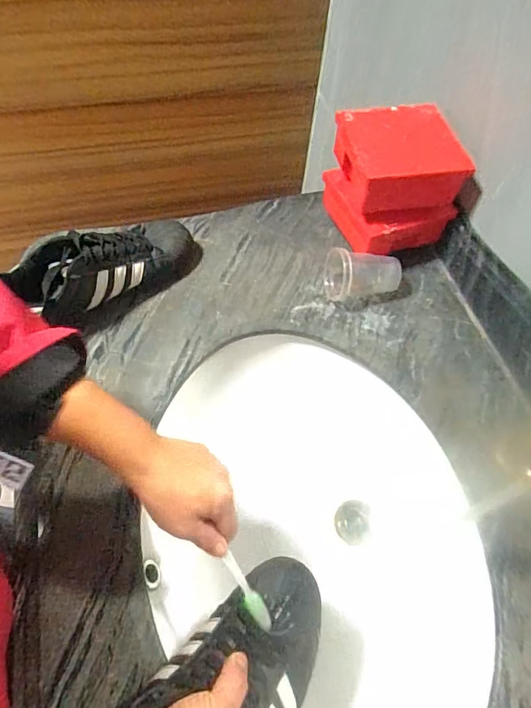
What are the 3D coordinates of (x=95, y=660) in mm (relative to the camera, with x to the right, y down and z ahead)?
(-150, 270, 390)

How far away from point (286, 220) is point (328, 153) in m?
0.505

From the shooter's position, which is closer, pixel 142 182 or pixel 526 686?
pixel 526 686

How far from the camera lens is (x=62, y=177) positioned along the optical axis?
1.014m

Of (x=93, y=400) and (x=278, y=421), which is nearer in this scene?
(x=93, y=400)

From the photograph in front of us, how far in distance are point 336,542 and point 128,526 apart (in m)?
0.299

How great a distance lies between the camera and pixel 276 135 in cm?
106.9

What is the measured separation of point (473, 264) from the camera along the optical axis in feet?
1.936

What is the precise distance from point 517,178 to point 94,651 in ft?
2.211

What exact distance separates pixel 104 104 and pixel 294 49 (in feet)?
1.346

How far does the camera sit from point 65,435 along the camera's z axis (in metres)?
0.342

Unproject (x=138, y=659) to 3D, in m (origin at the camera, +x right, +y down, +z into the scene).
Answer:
(-0.112, 0.271, 0.393)

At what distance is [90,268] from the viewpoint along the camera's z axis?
0.531 metres

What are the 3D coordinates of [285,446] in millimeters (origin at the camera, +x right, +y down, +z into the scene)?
(30, 136, 649)

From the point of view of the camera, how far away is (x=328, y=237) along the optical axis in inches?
26.13

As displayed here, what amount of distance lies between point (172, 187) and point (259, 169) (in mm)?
227

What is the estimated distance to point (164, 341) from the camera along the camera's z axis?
560 millimetres

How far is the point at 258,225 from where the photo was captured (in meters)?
0.678

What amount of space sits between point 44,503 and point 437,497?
47.4 cm

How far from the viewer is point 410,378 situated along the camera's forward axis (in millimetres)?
551

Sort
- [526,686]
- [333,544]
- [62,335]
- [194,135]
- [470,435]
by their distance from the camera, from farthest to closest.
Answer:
[194,135]
[333,544]
[470,435]
[526,686]
[62,335]

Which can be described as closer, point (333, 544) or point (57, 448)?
point (57, 448)

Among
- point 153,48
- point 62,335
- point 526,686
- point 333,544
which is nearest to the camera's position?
point 62,335
